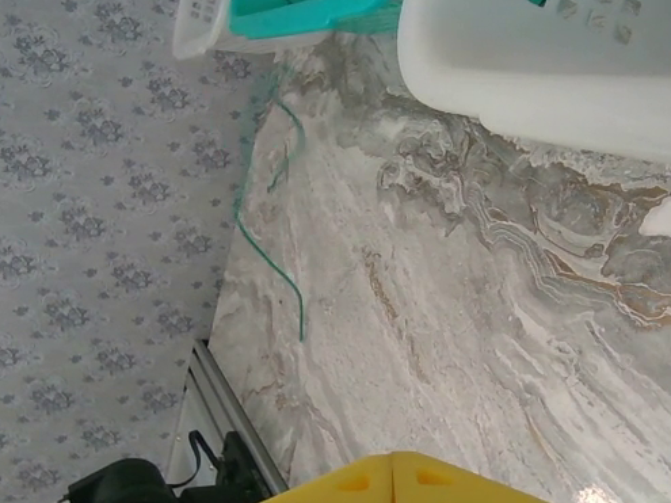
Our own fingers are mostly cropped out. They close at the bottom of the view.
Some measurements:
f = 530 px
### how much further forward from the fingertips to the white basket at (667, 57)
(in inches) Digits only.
6.3

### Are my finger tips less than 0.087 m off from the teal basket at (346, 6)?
no

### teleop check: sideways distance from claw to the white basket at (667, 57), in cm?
right: 11.2

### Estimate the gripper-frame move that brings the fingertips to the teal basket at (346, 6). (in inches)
left: 0.7, up: 3.2, forward: 7.6

